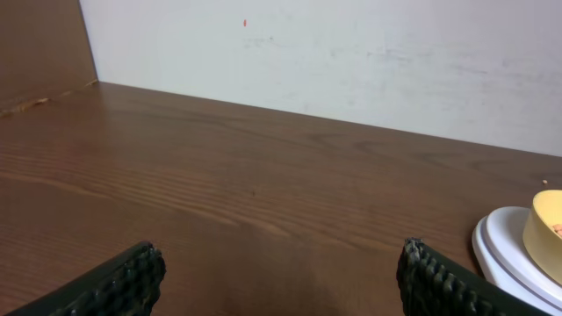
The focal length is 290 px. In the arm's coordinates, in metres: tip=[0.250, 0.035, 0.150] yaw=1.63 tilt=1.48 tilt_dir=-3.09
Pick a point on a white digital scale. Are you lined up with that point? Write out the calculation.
White digital scale: at (512, 271)
Where the gripper would land if lowered straight down: below the image
Offset right in the image ≈ 0.235 m
Offset up in the image ≈ 0.111 m
Image right, in the arm's axes = (cos(yaw), sin(yaw)) = (cos(1.63), sin(1.63)) = (-0.059, 0.998)
Image up, in the arm's axes = (-sin(yaw), cos(yaw)) = (-0.998, -0.059)
Move = offset right × image right + offset up × image up = 0.235 × (-0.059, 0.998) + 0.111 × (-0.998, -0.059) = (-0.125, 0.228) m
New position = tip + move = (0.250, 0.035) + (-0.125, 0.228) = (0.125, 0.263) m
Length of the move = √((-0.125)² + 0.228²) = 0.260 m
Lined up (within 0.02 m)? 0.260 ≥ 0.02, so no
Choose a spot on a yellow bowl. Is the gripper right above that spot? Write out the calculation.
Yellow bowl: at (541, 238)
Where the gripper would land if lowered straight down: below the image
Offset right in the image ≈ 0.248 m
Offset up in the image ≈ 0.120 m
Image right, in the arm's axes = (cos(yaw), sin(yaw)) = (cos(1.63), sin(1.63)) = (-0.059, 0.998)
Image up, in the arm's axes = (-sin(yaw), cos(yaw)) = (-0.998, -0.059)
Move = offset right × image right + offset up × image up = 0.248 × (-0.059, 0.998) + 0.120 × (-0.998, -0.059) = (-0.134, 0.240) m
New position = tip + move = (0.250, 0.035) + (-0.134, 0.240) = (0.116, 0.275) m
Length of the move = √((-0.134)² + 0.240²) = 0.275 m
Lined up (within 0.02 m)? 0.275 ≥ 0.02, so no
